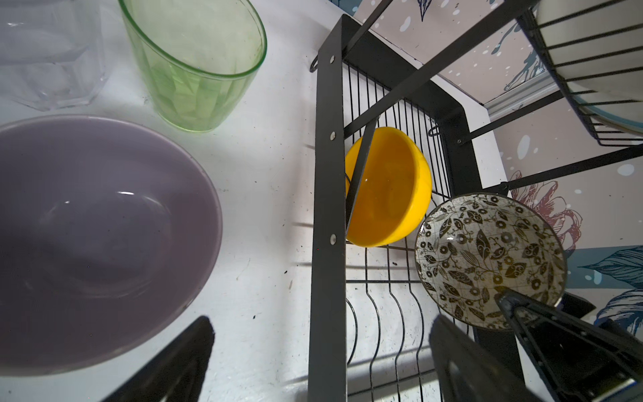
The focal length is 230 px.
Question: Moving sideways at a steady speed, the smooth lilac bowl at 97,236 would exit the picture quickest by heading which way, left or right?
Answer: Left.

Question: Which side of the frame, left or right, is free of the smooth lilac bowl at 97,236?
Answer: Right.

